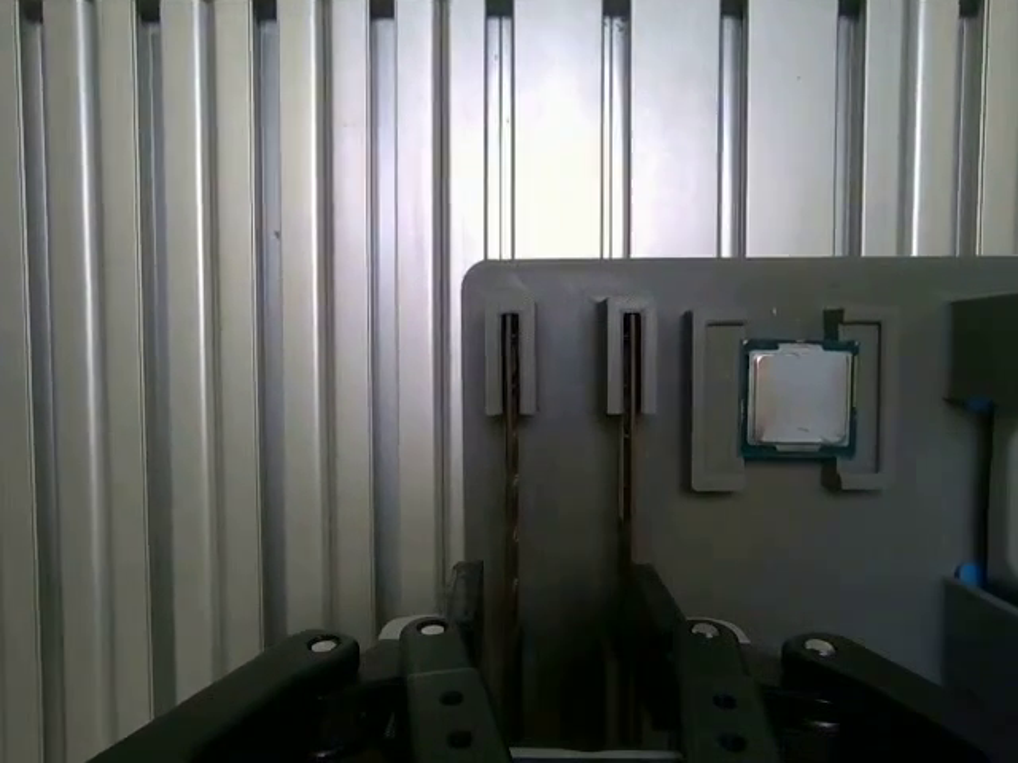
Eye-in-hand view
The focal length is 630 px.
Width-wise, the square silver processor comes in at 33 millimeters.
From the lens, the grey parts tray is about 209 millimeters away.
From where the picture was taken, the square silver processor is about 195 millimeters away.
